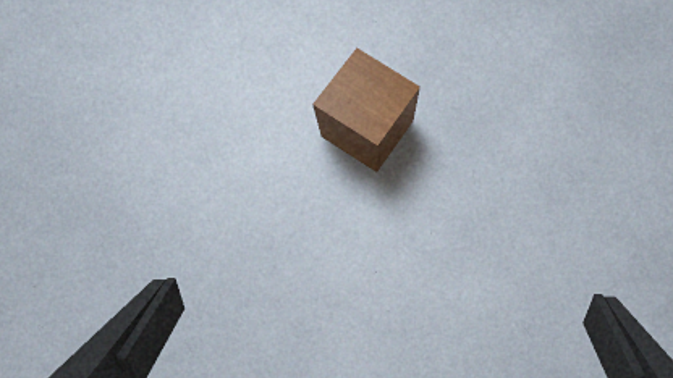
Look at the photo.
Query: Verify: TCP axis passes within 0.04 m of the cube. Yes or no?
Result: yes
Query: How far should the hand move laterally to line up with the spot at x=398, y=86? Report lengths in m. Use a full sentence.
Result: The sideways correction needed to align the end effector with the spot at x=398, y=86 is 0.003 m right.
Query: I need to line up with the spot at x=241, y=142. How far sideways? Report lengths in m. Use a full sentence.
Result: Measured sideways from the fingers, the position of the spot at x=241, y=142 is 0.076 m left.
Query: How far is the spot at x=338, y=247 displaced sideways from the gripper fingers? Report lengths in m. Use a full sentence.
Result: The left/right gap between the gripper fingers and the spot at x=338, y=247 measures 0.026 m left.
Query: Forward gap along the tool axis between gripper tips and the cube? Report lengths in m. Use a full sentence.
Result: Along the tool axis, the cube sits beyond the tool tip by 0.102 m.
Query: 0.06 m forward along the gripper axis — would that still leave it short of the spot at x=338, y=247? Yes or no?
Result: yes
Query: depth from camera for the spot at x=398, y=86
Report lengths in m. Use a full sentence.
Result: In this image, the depth of the spot at x=398, y=86 is roughly 0.198 m.
